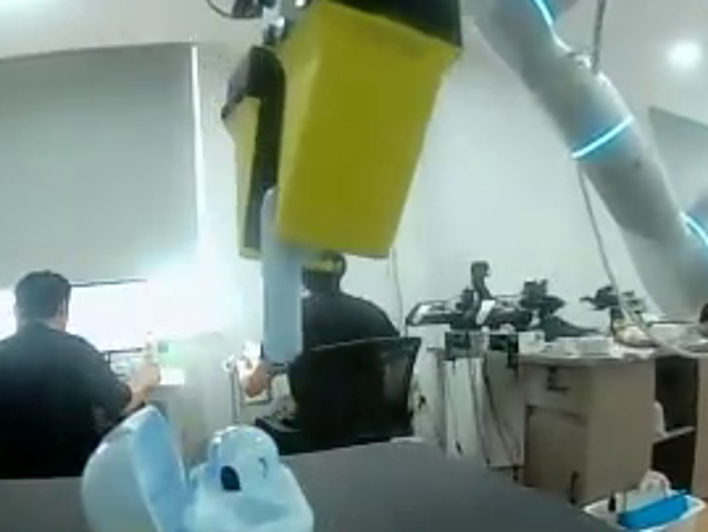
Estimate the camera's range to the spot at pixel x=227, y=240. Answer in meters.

2.735 m

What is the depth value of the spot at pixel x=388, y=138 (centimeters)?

8.6 cm

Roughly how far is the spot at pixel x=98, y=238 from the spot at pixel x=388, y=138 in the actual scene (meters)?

2.728 m

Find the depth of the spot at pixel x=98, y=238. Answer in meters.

2.512 m

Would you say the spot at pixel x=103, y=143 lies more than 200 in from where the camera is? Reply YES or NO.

NO

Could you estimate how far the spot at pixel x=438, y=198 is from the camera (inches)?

122.2 in

